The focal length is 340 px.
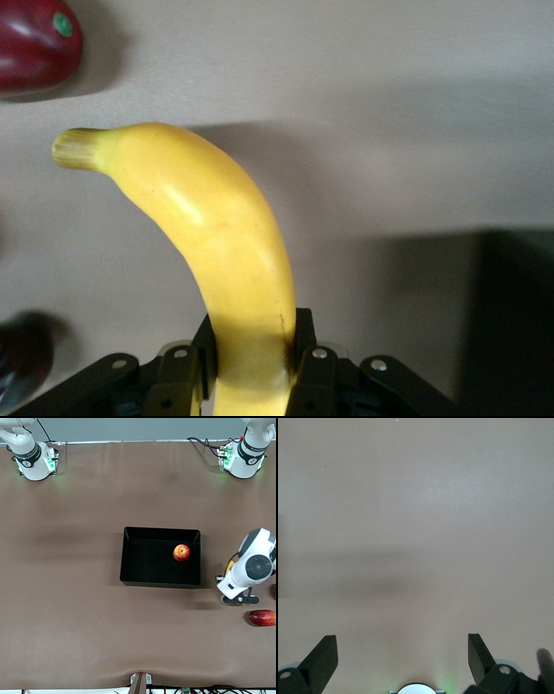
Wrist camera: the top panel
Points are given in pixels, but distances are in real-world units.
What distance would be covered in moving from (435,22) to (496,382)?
18.9 cm

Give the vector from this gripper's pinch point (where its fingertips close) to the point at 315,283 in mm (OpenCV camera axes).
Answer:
(33, -17, 48)

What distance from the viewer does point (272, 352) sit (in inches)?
4.98

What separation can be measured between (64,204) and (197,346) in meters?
0.15

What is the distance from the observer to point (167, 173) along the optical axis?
0.383 ft

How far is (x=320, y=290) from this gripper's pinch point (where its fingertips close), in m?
0.06

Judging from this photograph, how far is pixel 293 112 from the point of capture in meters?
0.18

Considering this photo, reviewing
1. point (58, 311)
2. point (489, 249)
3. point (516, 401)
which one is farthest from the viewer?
point (58, 311)

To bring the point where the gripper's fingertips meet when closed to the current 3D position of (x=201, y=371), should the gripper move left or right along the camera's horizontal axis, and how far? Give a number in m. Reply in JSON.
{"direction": "left", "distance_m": 0.018}

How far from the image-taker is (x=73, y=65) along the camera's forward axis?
16.5cm

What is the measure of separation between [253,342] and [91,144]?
0.10 metres

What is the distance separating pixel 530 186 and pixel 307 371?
162 millimetres

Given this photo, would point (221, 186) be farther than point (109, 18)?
No

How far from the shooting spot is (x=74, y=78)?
0.19 m

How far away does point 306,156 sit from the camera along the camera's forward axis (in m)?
0.19

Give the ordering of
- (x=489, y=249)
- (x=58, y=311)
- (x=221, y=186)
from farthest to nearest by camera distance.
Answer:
(x=58, y=311) > (x=489, y=249) > (x=221, y=186)

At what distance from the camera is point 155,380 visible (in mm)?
99

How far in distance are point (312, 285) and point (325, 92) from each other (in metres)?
0.12

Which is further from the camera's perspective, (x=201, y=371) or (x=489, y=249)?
(x=489, y=249)

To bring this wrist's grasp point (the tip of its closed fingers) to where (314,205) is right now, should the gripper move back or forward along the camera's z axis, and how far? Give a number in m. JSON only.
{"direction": "forward", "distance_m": 0.034}

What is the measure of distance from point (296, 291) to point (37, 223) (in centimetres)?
18.0

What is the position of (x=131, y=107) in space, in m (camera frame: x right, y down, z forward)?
(-0.086, -0.060, 0.193)

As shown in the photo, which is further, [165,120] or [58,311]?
[58,311]

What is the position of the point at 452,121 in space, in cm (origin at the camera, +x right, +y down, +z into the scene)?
(9.1, -4.8, 17.7)

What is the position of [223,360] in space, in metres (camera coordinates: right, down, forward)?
(-0.022, 0.059, 0.132)

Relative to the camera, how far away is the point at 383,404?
10.1 cm

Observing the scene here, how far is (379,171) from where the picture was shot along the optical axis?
0.19 m
